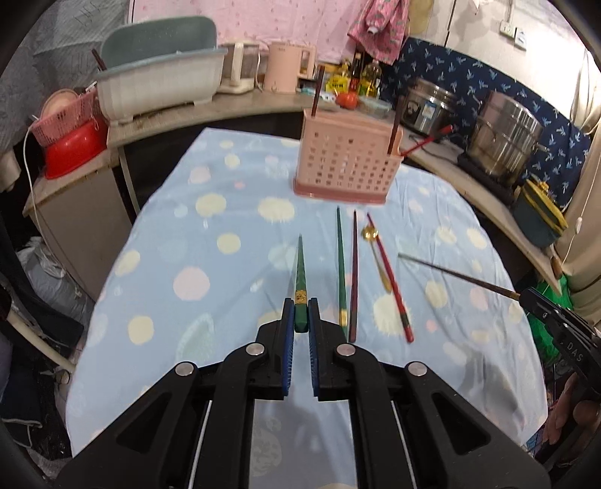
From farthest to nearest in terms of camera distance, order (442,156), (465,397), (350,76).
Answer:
1. (350,76)
2. (442,156)
3. (465,397)

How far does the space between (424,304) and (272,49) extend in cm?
100.6

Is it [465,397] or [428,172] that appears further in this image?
[428,172]

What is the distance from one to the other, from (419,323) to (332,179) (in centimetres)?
27.4

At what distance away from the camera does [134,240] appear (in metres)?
0.280

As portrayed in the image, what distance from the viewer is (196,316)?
8.91 inches

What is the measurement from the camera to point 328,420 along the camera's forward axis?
174 mm

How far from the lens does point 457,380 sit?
0.209 meters

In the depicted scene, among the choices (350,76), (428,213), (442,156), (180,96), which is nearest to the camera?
(428,213)

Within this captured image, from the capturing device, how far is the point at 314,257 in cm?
32.0

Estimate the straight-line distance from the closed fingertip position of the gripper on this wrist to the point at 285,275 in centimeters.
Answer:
16.2

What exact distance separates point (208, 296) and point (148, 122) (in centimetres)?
53.3

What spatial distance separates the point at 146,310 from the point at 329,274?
235 mm

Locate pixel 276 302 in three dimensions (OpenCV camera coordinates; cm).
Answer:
(-2.8, 6.8, 26.1)

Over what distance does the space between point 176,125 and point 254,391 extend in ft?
2.011

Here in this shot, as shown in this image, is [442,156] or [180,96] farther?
[442,156]

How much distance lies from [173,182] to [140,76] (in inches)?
14.61

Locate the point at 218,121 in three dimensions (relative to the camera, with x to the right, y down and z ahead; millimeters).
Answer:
(-237, -350, 566)

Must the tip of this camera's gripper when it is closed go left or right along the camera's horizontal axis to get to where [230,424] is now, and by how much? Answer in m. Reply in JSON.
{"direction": "left", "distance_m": 0.017}

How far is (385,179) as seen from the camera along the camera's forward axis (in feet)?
1.318

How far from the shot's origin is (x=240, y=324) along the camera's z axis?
23.3cm

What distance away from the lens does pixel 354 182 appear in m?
0.400

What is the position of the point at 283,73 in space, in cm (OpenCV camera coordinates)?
(-7.2, -69.6, 75.3)

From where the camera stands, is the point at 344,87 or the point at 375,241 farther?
the point at 344,87

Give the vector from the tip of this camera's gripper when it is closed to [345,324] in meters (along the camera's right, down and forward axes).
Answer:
(0.052, 0.057, 0.122)

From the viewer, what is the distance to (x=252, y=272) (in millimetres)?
285

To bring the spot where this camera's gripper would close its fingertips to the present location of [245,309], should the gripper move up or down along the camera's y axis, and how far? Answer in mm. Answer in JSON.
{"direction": "down", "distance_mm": 38}
